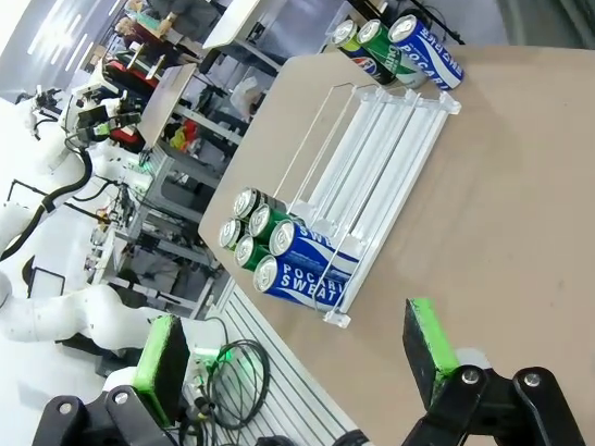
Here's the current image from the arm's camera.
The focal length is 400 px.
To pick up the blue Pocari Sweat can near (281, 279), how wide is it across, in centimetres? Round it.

5 cm

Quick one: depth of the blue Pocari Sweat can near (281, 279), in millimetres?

513 mm

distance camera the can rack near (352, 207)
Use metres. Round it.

0.65 m

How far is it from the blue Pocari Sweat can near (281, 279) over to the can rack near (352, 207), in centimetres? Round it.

20 cm

